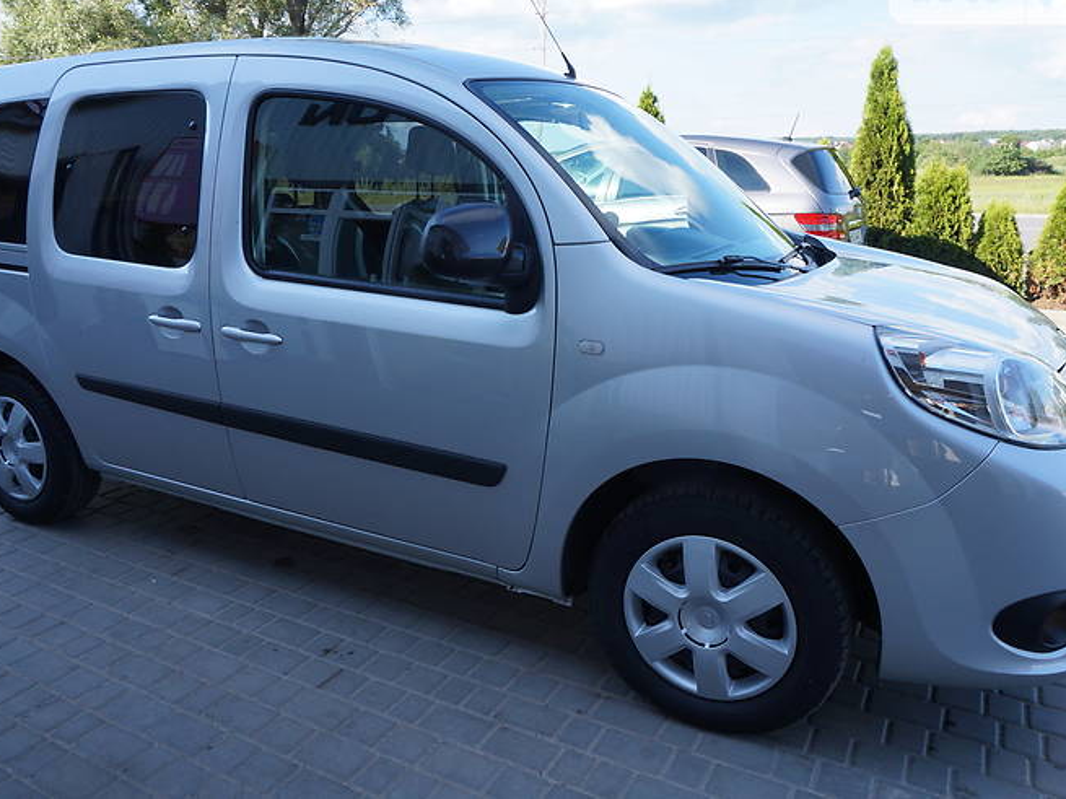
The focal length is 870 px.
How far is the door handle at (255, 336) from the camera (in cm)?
255.5
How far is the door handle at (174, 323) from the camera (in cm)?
270.0
